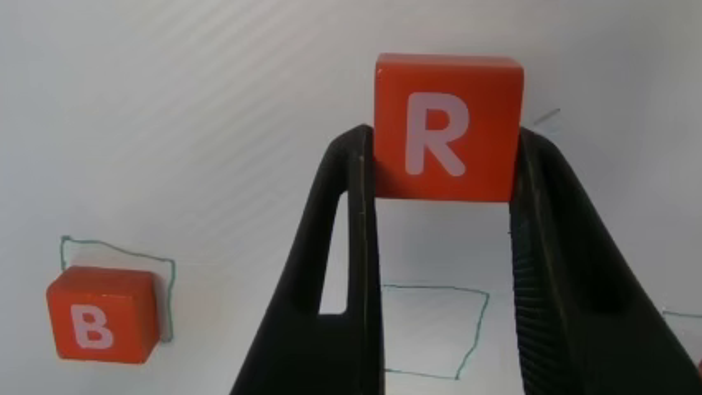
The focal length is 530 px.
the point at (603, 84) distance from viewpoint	15.4 centimeters.
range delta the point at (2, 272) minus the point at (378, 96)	9.4 centimeters.
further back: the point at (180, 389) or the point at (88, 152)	The point at (180, 389).
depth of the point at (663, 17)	14.5 centimeters.
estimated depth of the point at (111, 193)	18.4 centimeters.
